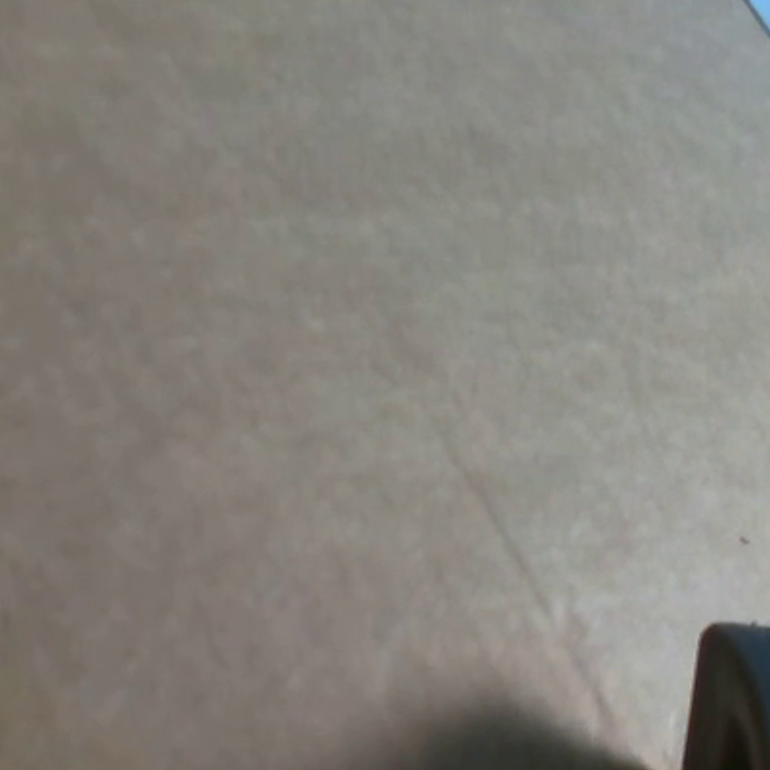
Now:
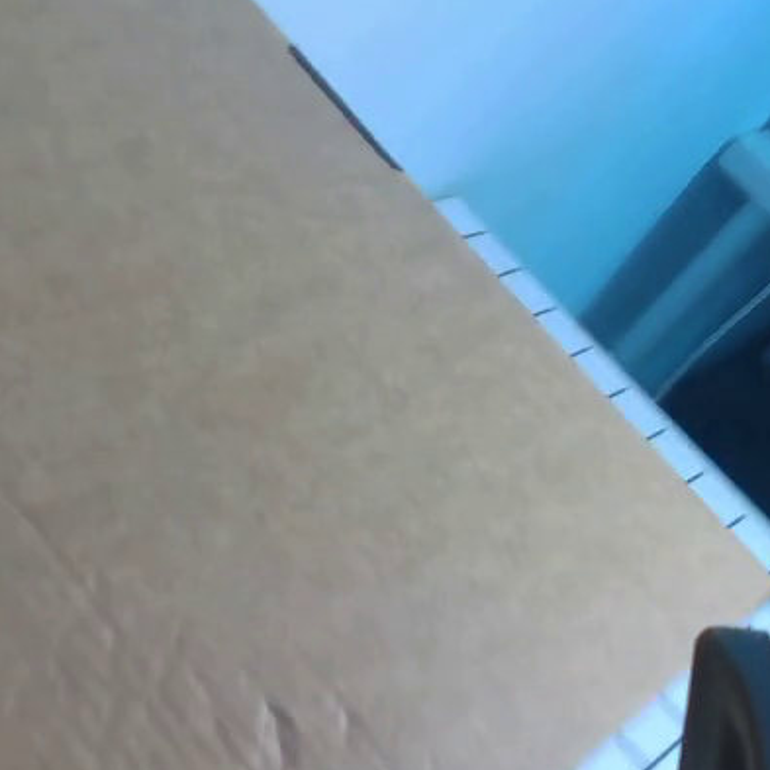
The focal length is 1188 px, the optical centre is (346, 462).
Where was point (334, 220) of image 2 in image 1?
[764, 139]
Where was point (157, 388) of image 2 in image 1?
[603, 320]
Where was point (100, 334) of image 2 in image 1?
[536, 228]
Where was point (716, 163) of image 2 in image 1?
out of view
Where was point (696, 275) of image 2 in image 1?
out of view
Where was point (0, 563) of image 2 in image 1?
[441, 544]
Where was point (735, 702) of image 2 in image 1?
on the gripper
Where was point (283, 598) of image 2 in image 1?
out of view
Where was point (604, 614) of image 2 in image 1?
out of view
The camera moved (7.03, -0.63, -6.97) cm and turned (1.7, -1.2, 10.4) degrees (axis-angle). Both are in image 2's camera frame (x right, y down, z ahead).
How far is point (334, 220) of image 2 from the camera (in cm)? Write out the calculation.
Match in image 1: (764, 139)
Lens distortion: small
With the camera's turn undone = (764, 139) rotated by (-1.7, 1.2, -10.4) degrees = (726, 102)
Parallax in x = 726 - 334 = 392 px
Pixels from centre = 726 - 346 = 380 px
Depth = (focal length × move right - pixels from centre × move ahead) / parallax = (1188 × 7.03 - 380 × (-6.97)) / 392 = (8351.64 - (-2648.6)) / 392 = 11000.24 / 392 = 28.1 cm
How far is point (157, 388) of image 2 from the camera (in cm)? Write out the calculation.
Match in image 1: (603, 320)
Lens distortion: small
With the camera's turn undone = (603, 320) rotated by (-1.7, 1.2, -10.4) degrees = (601, 309)
Parallax in x = 601 - 157 = 444 px
Pixels from centre = 601 - 346 = 255 px
Depth = (focal length × move right - pixels from centre × move ahead) / parallax = (1188 × 7.03 - 255 × (-6.97)) / 444 = (8351.64 - (-1777.35)) / 444 = 10128.99 / 444 = 22.8 cm
